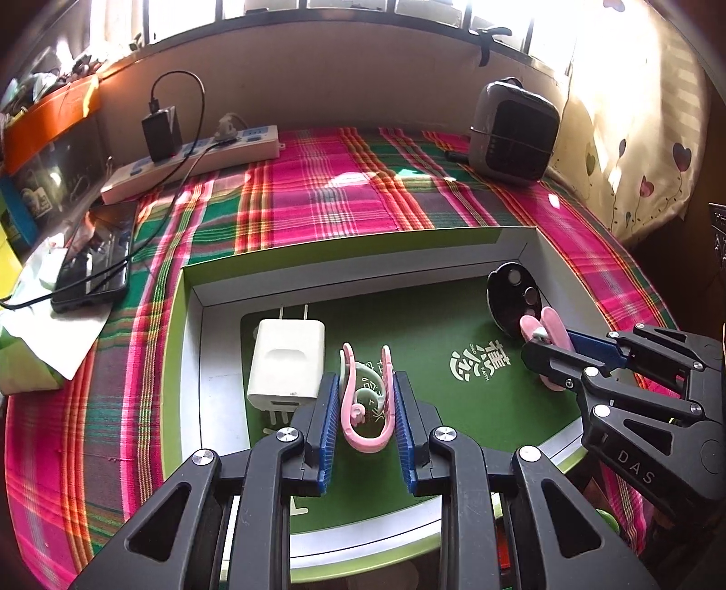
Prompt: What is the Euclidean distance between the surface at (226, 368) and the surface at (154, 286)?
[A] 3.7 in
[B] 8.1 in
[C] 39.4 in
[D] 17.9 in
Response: [A]

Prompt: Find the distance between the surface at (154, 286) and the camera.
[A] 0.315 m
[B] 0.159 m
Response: [B]

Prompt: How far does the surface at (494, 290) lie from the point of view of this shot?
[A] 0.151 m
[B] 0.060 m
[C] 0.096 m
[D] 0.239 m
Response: [A]

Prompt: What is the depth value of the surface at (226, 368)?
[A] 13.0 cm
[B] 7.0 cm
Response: [A]

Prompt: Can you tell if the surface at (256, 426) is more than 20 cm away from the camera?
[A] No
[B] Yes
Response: [A]

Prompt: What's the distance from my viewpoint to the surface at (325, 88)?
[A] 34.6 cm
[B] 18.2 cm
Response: [A]

